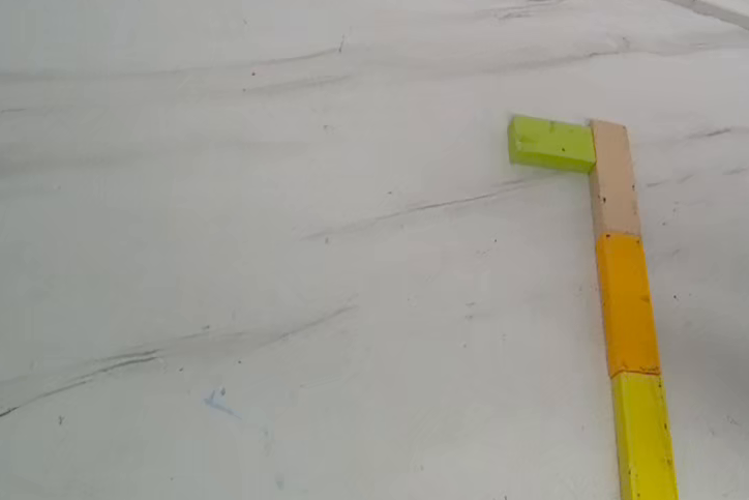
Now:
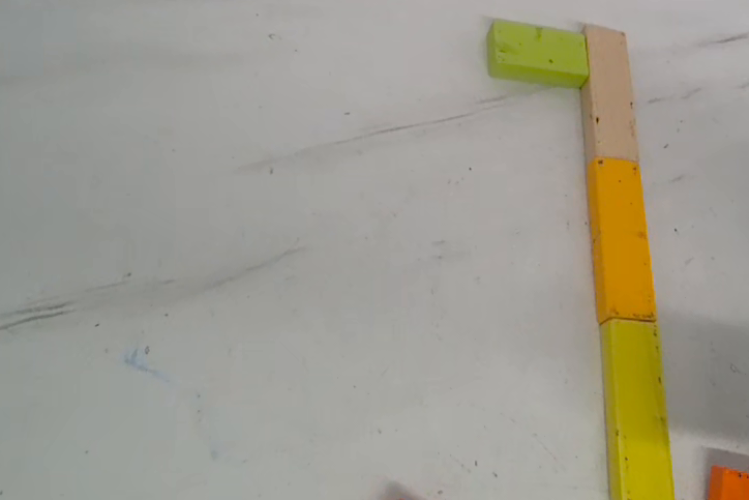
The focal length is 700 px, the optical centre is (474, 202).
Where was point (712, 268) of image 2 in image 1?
[708, 331]
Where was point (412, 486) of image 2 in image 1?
out of view
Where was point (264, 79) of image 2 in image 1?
[319, 162]
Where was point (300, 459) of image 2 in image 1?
[353, 491]
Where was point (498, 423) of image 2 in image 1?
[524, 464]
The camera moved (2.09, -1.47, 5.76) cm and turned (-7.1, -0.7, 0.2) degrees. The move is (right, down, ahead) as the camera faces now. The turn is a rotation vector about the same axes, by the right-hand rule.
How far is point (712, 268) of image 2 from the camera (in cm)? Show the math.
Same point in image 1: (708, 331)
Lens distortion: small, but non-square pixels can throw off triangulation
Depth by eye: about 41.3 cm
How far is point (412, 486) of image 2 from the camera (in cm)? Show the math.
Same point in image 1: out of view, so can't triangulate
Depth by eye: about 32.0 cm
